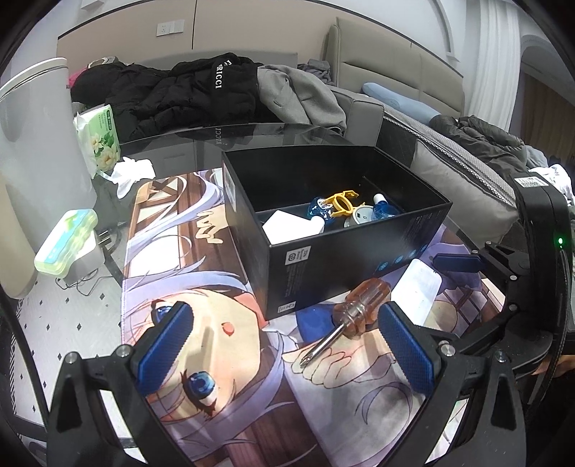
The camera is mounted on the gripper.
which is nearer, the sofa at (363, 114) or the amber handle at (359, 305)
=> The amber handle is nearer the lens.
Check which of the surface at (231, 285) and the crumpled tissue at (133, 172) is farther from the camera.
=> The crumpled tissue at (133, 172) is further away.
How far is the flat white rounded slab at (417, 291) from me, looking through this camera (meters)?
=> About 0.167 m.
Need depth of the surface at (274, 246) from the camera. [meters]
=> Maybe 0.096 m.
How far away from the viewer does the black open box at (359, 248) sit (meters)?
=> Approximately 0.130 m.
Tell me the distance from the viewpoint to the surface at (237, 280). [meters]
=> 0.169 m from the camera.
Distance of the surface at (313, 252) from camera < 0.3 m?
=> yep
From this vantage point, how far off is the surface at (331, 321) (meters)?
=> 0.150 m.
